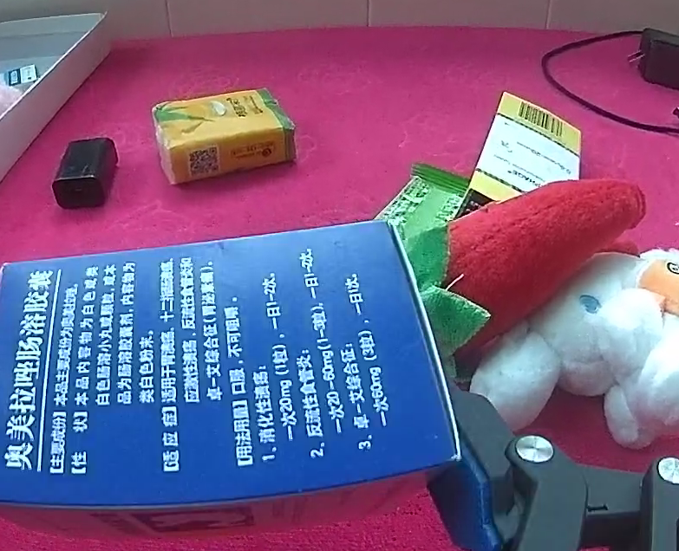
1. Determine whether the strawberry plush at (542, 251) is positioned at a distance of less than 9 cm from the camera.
no
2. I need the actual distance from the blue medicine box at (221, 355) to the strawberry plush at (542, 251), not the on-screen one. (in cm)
12.4 cm
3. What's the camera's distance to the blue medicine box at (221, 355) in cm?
8.7 cm
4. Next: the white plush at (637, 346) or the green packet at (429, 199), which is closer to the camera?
the white plush
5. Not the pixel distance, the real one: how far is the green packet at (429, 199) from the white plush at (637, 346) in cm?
13.8 cm
